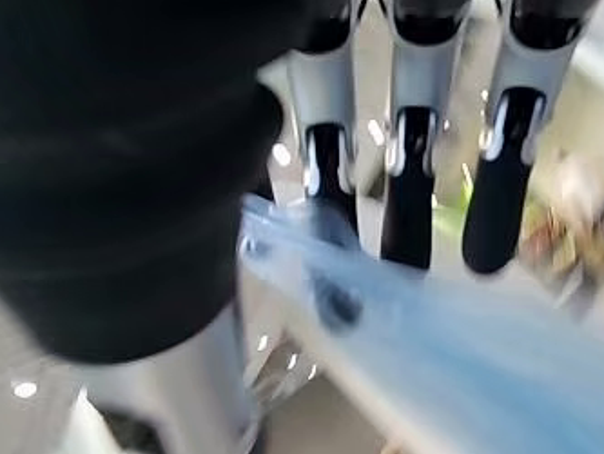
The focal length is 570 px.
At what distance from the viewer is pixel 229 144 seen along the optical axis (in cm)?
10.0

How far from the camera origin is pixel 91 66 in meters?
0.078

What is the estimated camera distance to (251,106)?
0.098 metres

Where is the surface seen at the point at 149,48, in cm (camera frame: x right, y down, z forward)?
(-2.0, -2.3, 7.8)

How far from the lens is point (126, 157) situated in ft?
0.318

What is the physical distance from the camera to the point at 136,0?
0.072 m

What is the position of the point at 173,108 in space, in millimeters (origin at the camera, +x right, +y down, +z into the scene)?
(-19, -18, 88)

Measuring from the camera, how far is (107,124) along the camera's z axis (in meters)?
0.088

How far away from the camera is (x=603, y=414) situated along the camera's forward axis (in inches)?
8.44

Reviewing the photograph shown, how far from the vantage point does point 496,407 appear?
229mm

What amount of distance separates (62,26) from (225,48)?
2.1 centimetres

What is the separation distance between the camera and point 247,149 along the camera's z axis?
104 mm

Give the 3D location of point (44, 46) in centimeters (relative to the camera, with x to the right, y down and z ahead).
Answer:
(-3.2, -2.2, 7.3)
